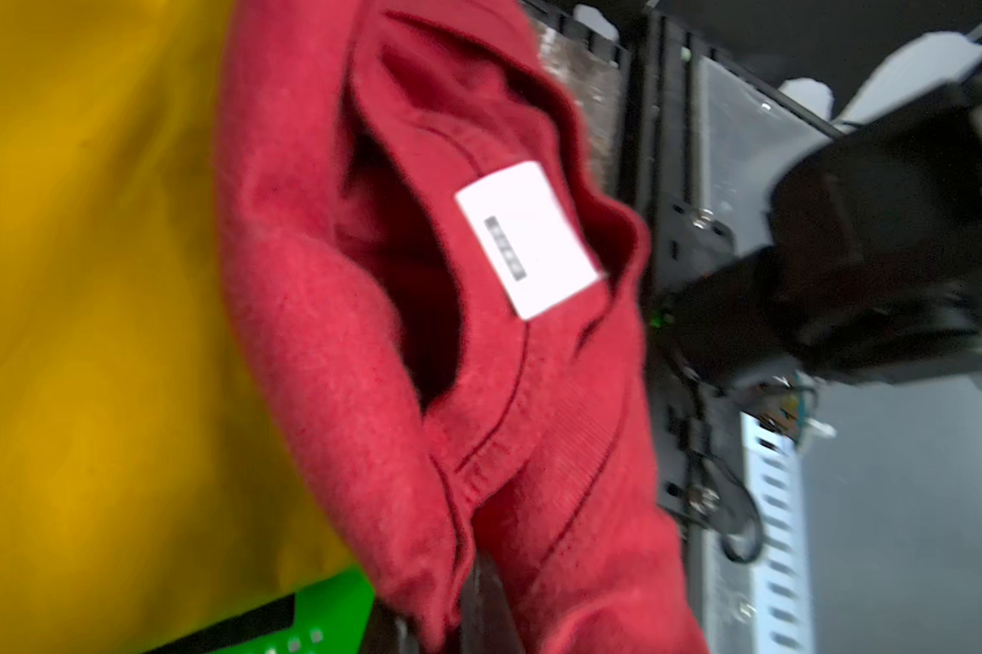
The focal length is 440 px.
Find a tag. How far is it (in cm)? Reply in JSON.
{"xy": [511, 206], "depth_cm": 12.0}
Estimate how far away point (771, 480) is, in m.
0.27
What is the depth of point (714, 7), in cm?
40.0
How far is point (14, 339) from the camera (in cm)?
11.4
